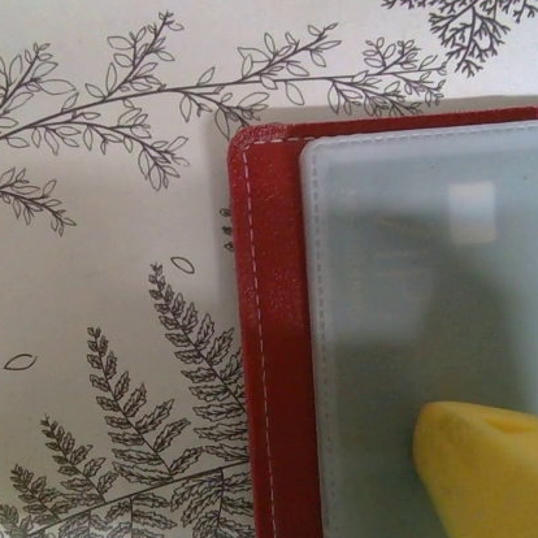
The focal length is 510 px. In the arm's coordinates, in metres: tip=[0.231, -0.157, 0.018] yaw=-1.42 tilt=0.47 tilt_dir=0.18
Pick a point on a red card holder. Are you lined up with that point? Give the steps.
Red card holder: at (264, 172)
Spot straight below the gripper: (205, 409)
Gap right in the image ~ 0.011 m
Gap up in the image ~ 0.046 m
Image right, in the arm's axes = (cos(yaw), sin(yaw)) = (cos(-1.42), sin(-1.42)) = (0.150, -0.989)
Image up, in the arm's axes = (-sin(yaw), cos(yaw)) = (0.989, 0.150)
Move = gap right * image right + gap up * image up = 0.011 * (0.150, -0.989) + 0.046 * (0.989, 0.150) = (0.047, -0.004) m
Target = tip + move = (0.231, -0.157) + (0.047, -0.004) = (0.278, -0.161) m
Length of the move = sqrt(0.047**2 + (-0.004)**2) = 0.047 m
Lined up (within 0.02 m)? 0.047 >= 0.02, so no
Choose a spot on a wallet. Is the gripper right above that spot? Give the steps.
Wallet: at (391, 225)
Spot straight below the gripper: (205, 409)
Gap right in the image ~ 0.034 m
Gap up in the image ~ 0.036 m
Image right, in the arm's axes = (cos(yaw), sin(yaw)) = (cos(-1.42), sin(-1.42)) = (0.150, -0.989)
Image up, in the arm's axes = (-sin(yaw), cos(yaw)) = (0.989, 0.150)
Move = gap right * image right + gap up * image up = 0.034 * (0.150, -0.989) + 0.036 * (0.989, 0.150) = (0.041, -0.028) m
Target = tip + move = (0.231, -0.157) + (0.041, -0.028) = (0.272, -0.185) m
Length of the move = sqrt(0.041**2 + (-0.028)**2) = 0.050 m
Lined up (within 0.02 m)? 0.050 >= 0.02, so no
